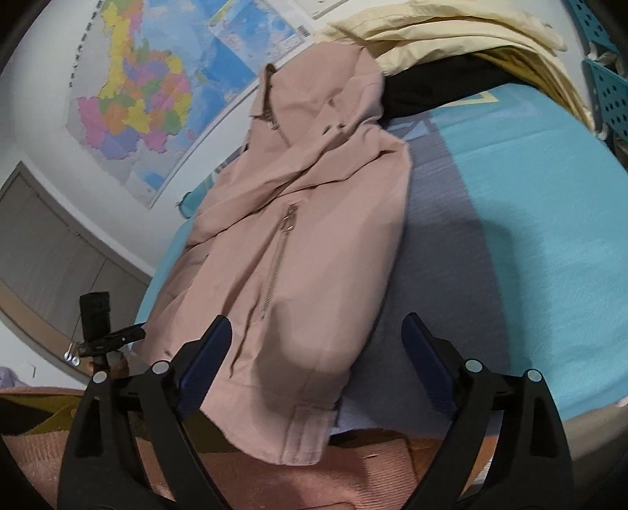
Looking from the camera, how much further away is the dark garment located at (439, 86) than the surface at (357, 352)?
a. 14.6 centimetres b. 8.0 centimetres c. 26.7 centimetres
b.
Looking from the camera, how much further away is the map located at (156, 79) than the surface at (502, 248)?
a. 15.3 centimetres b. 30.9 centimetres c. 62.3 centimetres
b.
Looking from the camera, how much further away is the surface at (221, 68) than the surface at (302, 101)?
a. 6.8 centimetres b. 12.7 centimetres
b.
